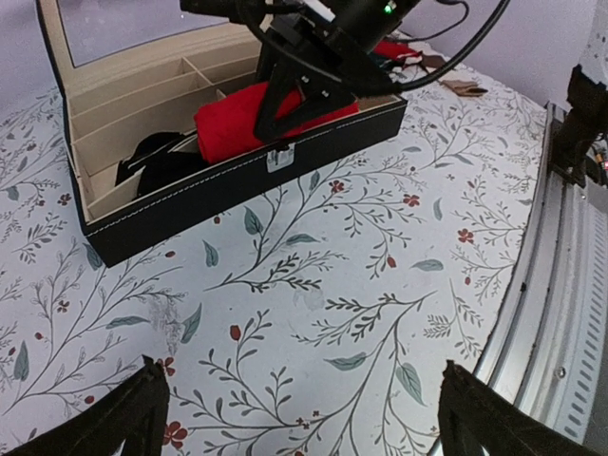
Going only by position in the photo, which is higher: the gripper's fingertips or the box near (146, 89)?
The box near (146, 89).

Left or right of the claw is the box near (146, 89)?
Left.

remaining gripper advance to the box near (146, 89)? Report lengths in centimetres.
~29 centimetres.

